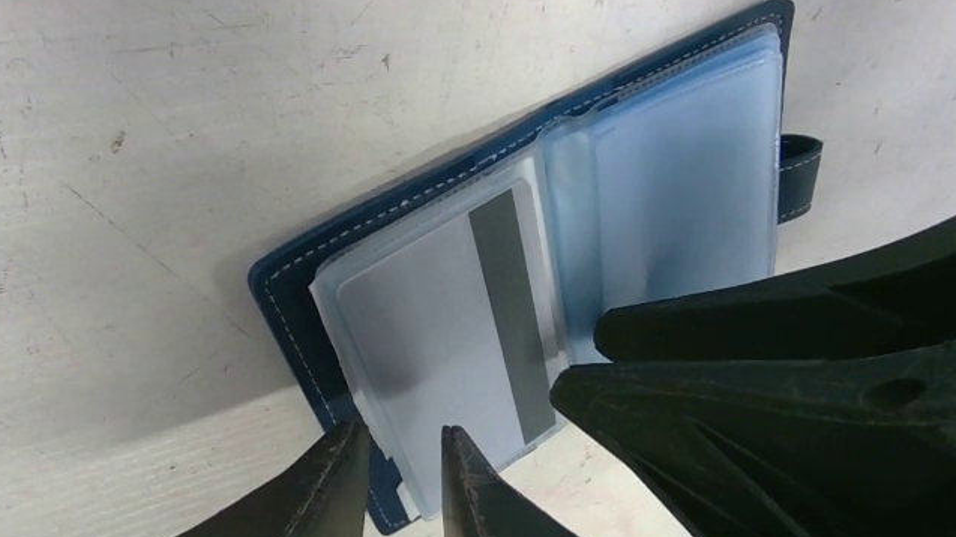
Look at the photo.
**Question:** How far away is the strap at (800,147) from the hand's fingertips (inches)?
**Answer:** 5.9 in.

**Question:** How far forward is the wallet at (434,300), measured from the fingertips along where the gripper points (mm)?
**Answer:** 30 mm.

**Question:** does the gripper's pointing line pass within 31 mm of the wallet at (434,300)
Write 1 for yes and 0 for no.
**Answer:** 1

